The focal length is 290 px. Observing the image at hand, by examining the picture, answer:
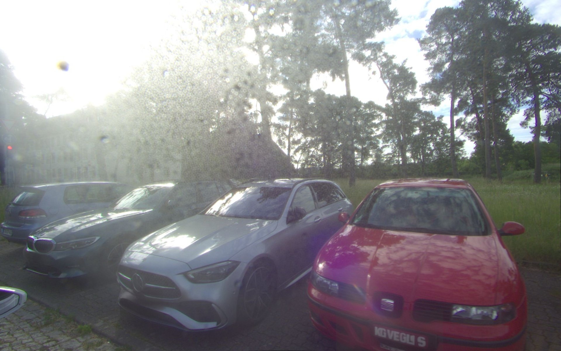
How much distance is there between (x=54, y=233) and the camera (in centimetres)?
415

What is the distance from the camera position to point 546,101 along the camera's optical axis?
3601 centimetres

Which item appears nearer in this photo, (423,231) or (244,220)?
(244,220)

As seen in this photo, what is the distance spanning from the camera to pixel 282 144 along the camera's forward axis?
1396 cm

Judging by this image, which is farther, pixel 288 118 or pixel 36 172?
pixel 36 172

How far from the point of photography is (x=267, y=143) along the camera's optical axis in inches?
527

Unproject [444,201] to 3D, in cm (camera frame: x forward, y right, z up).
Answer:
(388, 221, -27)

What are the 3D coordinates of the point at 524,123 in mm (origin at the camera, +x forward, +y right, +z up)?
(33827, 28677, 6473)

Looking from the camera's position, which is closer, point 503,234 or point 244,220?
point 503,234

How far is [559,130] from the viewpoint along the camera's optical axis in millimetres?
35066

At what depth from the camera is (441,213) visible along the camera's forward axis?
15.1ft

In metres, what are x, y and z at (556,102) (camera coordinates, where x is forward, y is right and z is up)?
(34.54, 33.23, 9.03)

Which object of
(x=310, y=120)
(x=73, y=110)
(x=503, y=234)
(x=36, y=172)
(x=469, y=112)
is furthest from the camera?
(x=36, y=172)

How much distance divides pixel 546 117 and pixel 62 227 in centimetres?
4901

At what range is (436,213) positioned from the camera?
4624 millimetres

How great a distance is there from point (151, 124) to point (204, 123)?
15.7 feet

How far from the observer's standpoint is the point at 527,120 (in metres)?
33.5

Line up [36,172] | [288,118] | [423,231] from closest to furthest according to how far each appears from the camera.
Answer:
[423,231]
[288,118]
[36,172]

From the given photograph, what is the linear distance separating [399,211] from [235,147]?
7487mm

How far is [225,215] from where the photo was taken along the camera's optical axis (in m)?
4.07

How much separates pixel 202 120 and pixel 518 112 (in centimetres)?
4100

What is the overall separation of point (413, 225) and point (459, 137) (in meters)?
49.0

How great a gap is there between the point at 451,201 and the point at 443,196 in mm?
571
